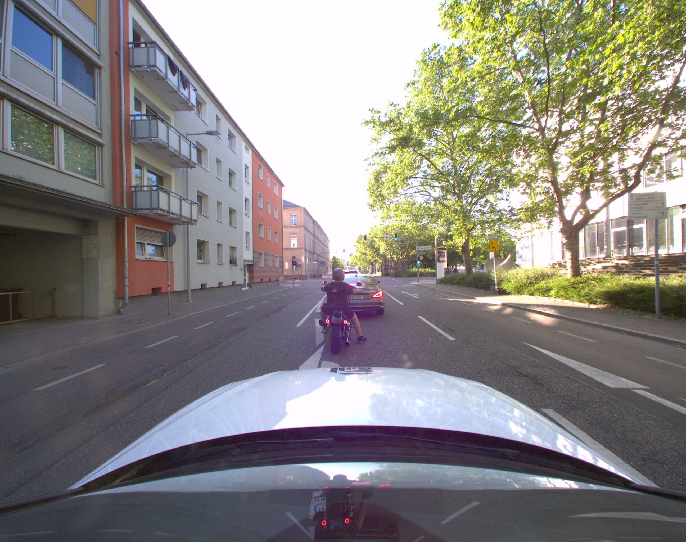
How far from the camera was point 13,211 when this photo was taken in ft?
23.1

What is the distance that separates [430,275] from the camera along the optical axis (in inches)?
2026

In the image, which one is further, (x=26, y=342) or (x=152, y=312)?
(x=152, y=312)

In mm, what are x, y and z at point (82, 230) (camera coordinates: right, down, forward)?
(-9154, -1345, 8860)

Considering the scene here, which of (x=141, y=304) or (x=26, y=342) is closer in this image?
(x=26, y=342)

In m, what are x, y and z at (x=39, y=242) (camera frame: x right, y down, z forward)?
(-10.90, -0.95, 9.08)

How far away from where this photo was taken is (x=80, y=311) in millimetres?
9059

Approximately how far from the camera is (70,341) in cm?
624

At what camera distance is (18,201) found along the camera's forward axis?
22.1 feet

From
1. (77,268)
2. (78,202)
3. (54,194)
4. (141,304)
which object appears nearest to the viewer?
(54,194)

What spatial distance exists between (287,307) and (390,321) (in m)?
5.54

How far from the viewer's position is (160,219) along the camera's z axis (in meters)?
11.3

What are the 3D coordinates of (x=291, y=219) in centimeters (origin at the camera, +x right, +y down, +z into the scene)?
(-1075, -946, 4896)

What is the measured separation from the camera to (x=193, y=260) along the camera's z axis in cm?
1391

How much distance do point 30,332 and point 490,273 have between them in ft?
66.6

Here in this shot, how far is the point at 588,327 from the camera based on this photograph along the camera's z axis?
687cm

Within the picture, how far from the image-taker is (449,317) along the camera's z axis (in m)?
8.37

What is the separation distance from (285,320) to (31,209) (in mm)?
7916

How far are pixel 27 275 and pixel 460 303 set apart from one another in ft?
55.0

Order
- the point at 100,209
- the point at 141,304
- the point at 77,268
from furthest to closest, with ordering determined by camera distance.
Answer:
the point at 141,304
the point at 77,268
the point at 100,209

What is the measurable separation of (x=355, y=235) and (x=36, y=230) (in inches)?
2727

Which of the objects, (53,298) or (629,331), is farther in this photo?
(53,298)

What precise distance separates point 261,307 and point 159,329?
4.40 meters
